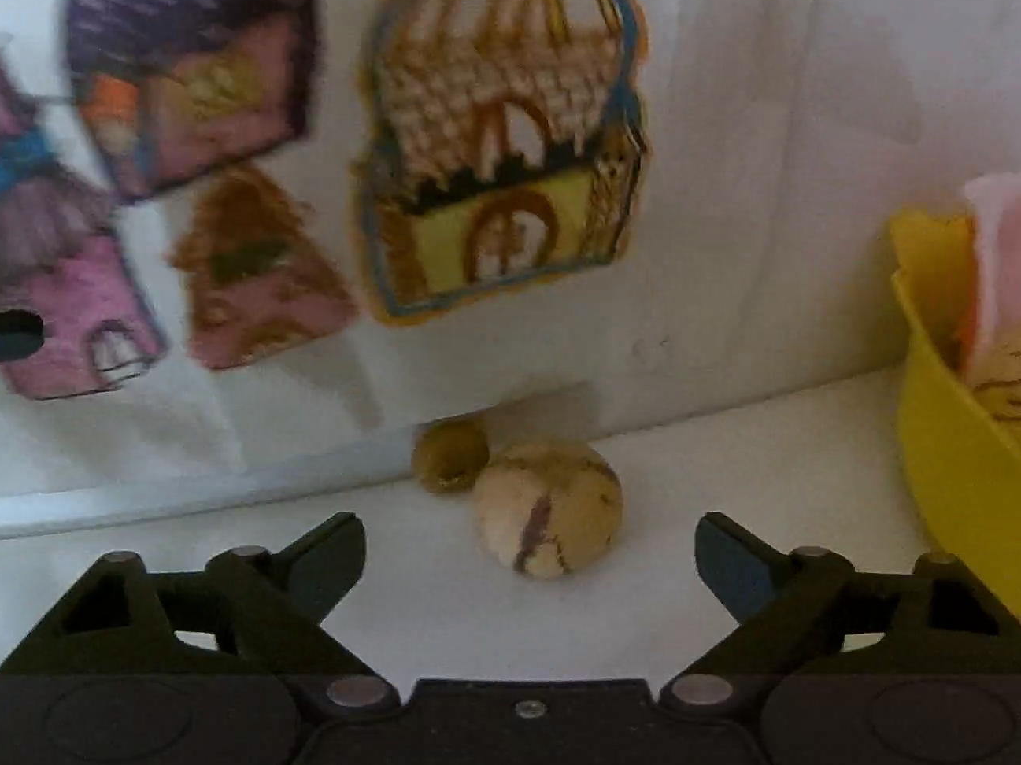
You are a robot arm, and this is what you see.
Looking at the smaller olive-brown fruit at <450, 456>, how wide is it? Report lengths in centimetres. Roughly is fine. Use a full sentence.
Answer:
The true width of the smaller olive-brown fruit at <450, 456> is 3 cm.
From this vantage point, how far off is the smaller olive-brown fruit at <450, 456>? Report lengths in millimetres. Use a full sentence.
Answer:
The camera is separated from the smaller olive-brown fruit at <450, 456> by 212 mm.
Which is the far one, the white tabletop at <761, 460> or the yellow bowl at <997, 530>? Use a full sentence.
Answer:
Of the white tabletop at <761, 460> and the yellow bowl at <997, 530>, the more remote from the camera is the white tabletop.
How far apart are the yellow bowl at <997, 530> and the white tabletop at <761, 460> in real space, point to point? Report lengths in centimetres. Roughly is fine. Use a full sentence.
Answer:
A straight line from the yellow bowl at <997, 530> to the white tabletop at <761, 460> would be 11 cm long.
